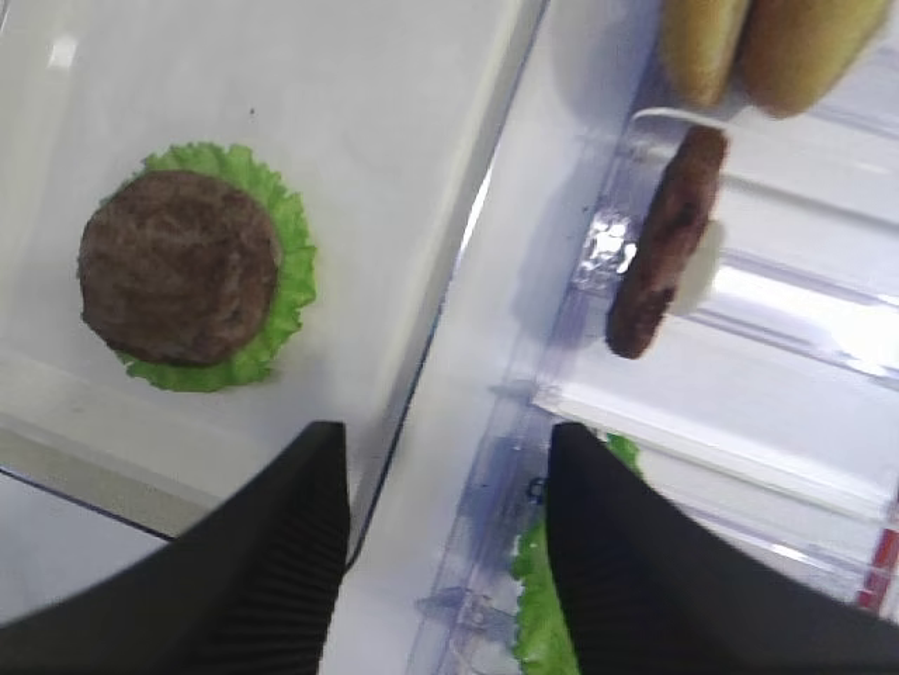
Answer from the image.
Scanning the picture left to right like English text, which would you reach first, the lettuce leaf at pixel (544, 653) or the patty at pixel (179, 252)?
The patty.
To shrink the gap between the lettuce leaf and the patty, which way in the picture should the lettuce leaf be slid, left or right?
Left.
